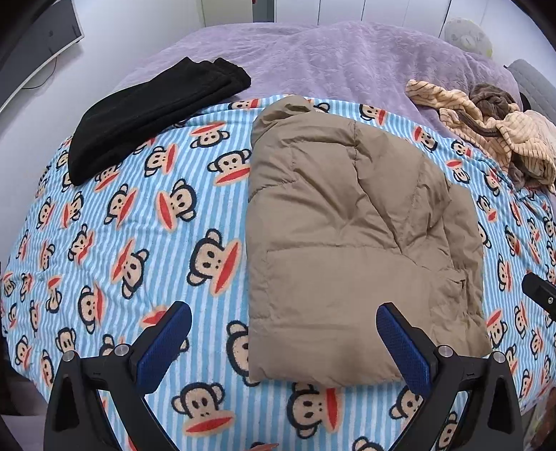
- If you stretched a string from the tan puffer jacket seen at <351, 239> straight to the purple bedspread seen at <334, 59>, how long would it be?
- 666mm
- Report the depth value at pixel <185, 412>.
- 187mm
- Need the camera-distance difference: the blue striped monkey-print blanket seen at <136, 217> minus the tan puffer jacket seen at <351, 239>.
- 107mm
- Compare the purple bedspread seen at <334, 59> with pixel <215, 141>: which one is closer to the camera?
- Pixel <215, 141>
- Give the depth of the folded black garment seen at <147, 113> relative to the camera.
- 361mm
